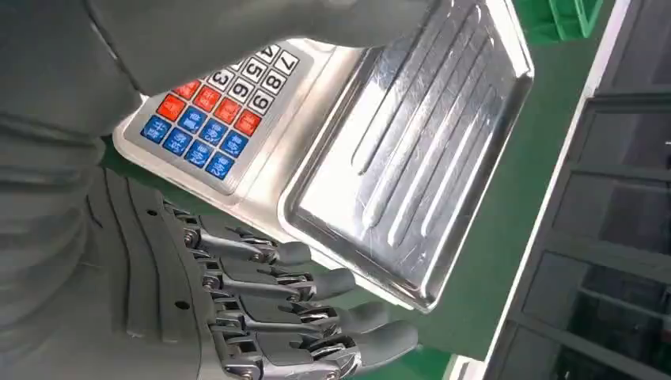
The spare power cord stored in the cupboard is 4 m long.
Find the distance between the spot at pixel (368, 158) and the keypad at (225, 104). Looks like 11.1 centimetres.
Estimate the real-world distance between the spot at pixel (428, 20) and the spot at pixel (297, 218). Estimated: 20.3 centimetres.
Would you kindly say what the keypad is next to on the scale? The keypad is next to the shiny metal tray.
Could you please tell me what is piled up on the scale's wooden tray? The tray is shiny metal and empty.
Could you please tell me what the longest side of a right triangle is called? The longest side of a right triangle is called the hypotenuse.
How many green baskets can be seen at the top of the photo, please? There is one green basket at the top.
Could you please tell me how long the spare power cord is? 4 m
